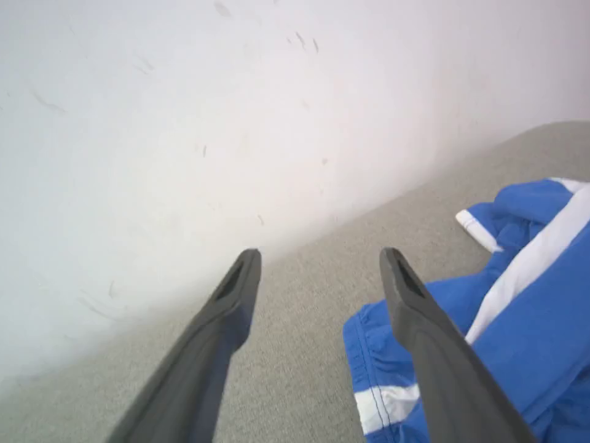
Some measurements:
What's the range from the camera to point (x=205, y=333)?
Depth: 7.4 cm.
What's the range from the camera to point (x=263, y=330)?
Depth: 29.0 cm.
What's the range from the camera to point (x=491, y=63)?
Depth: 44.5 cm.
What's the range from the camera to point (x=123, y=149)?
Depth: 35.0 cm.
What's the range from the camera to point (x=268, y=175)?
Depth: 42.7 cm.
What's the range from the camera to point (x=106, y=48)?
Depth: 29.6 cm.
